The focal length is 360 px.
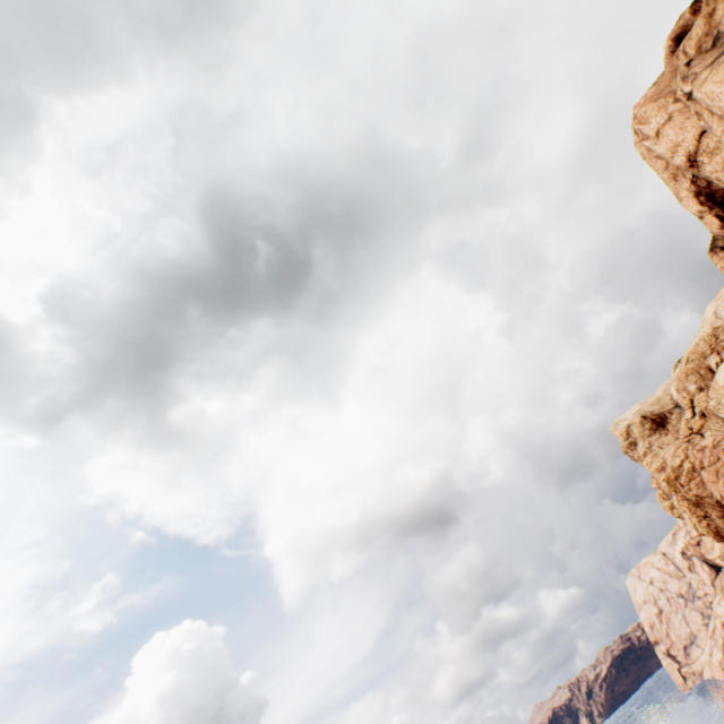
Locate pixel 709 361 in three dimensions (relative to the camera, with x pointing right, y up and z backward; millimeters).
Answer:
(50239, 82, -52281)

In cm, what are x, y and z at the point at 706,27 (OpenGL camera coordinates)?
(1280, 1242, -1345)

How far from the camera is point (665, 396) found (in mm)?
64000

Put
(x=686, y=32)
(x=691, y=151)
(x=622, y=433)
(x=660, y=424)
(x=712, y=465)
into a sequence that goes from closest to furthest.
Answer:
(x=691, y=151)
(x=686, y=32)
(x=712, y=465)
(x=660, y=424)
(x=622, y=433)

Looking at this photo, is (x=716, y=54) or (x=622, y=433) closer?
(x=716, y=54)

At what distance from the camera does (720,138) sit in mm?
11461

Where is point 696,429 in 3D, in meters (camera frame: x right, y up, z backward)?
(48.65, -9.80, -52.69)

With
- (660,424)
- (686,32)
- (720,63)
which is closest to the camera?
(720,63)

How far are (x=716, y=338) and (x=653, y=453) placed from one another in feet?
64.3

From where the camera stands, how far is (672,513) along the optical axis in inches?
2199

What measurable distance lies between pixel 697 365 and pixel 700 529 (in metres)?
23.2

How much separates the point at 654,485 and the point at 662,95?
208 ft

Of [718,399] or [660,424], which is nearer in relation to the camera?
[718,399]

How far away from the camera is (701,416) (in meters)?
52.6

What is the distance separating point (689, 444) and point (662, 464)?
5.67 metres

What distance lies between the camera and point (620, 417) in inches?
2817

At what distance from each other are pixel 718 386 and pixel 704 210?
49870 millimetres

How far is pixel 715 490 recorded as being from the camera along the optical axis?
46.7 metres

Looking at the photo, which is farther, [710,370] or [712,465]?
[710,370]

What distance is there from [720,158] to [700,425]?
184ft

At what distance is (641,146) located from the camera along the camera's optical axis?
15883 mm

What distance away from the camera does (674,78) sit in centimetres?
1372

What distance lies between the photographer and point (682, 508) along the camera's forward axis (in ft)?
174
